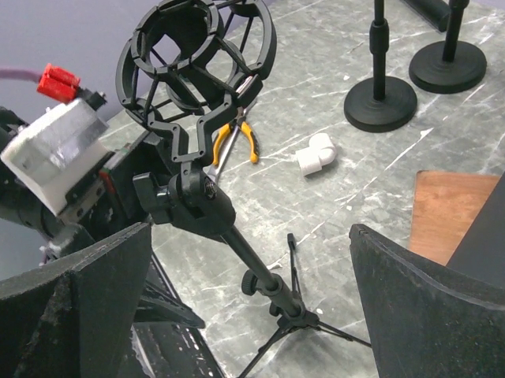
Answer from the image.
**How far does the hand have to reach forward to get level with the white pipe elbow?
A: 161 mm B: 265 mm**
B

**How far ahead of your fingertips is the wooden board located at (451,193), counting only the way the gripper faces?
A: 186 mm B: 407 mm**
A

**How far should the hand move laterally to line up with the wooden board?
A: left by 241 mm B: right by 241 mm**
B

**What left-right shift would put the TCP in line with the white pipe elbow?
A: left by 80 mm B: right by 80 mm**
B

